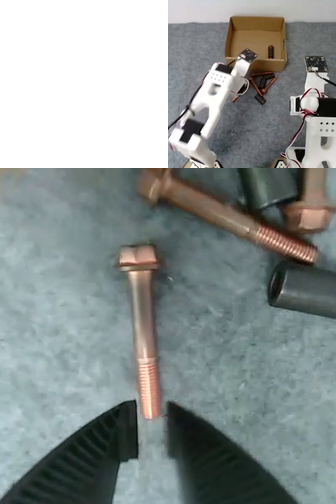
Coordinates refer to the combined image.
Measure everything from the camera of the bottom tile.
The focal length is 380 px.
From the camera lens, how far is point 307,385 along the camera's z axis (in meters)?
0.17

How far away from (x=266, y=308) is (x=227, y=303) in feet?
0.05

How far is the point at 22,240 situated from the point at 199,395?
0.10 metres

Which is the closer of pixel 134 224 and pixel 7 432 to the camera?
pixel 134 224

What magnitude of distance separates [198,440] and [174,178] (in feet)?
0.31

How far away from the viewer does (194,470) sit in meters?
0.10

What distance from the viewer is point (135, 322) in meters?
0.15

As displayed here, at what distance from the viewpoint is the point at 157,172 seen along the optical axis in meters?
0.14

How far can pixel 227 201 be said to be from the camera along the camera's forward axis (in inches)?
5.75

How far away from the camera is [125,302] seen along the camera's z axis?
163 mm

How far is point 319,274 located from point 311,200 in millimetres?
27

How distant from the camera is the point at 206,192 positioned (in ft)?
0.47

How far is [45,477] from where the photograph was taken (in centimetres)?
9.4

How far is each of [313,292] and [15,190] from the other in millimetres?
126

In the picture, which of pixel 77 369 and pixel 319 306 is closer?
pixel 319 306

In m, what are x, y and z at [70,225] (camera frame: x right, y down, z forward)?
(-0.041, -0.046, 0.158)

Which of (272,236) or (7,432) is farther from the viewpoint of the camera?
(7,432)

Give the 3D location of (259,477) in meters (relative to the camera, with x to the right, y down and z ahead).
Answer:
(0.022, 0.034, 0.089)

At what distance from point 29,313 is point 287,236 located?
11.2cm

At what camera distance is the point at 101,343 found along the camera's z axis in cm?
16.7

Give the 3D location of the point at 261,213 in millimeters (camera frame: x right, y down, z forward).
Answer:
(36, -48, 150)
